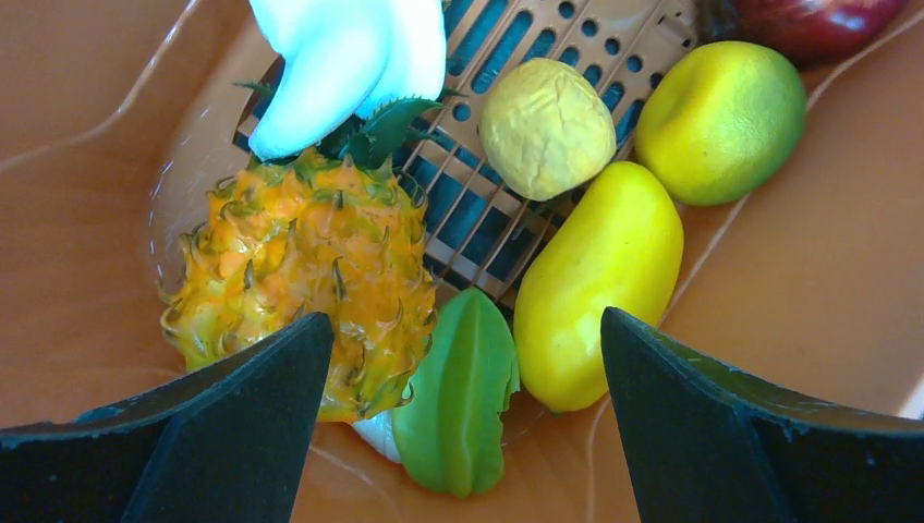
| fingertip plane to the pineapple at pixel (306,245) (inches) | 1.1 |
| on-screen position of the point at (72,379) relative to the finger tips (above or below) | below |
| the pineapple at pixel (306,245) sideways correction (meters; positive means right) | -0.055 |
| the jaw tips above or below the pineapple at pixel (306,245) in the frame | below |
